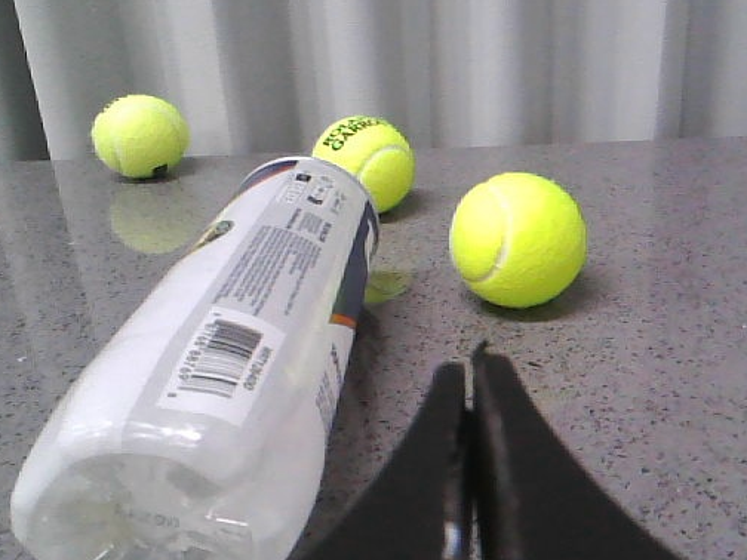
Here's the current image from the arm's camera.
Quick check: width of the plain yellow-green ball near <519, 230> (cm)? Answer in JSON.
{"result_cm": 6.6}
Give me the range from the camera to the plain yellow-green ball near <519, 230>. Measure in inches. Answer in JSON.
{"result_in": 13.2}
